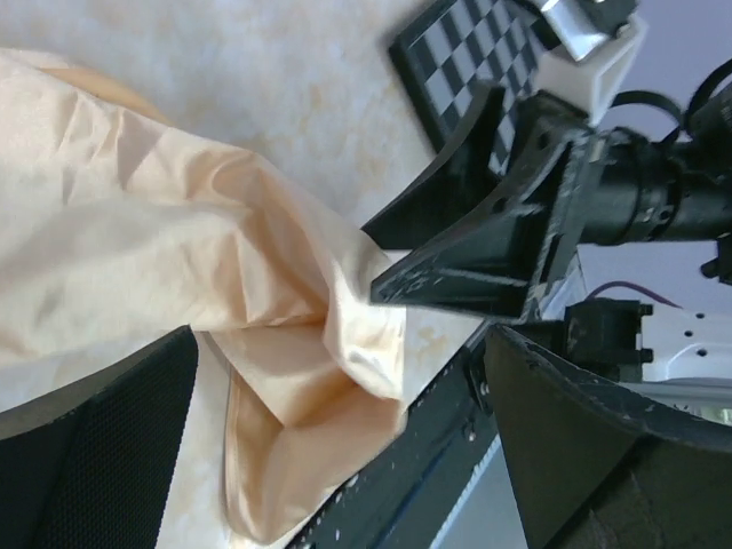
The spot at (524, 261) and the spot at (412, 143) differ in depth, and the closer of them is the spot at (524, 261).
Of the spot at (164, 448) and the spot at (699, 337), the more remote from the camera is the spot at (699, 337).
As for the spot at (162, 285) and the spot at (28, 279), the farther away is the spot at (162, 285).
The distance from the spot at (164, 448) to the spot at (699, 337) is 19.1 in.
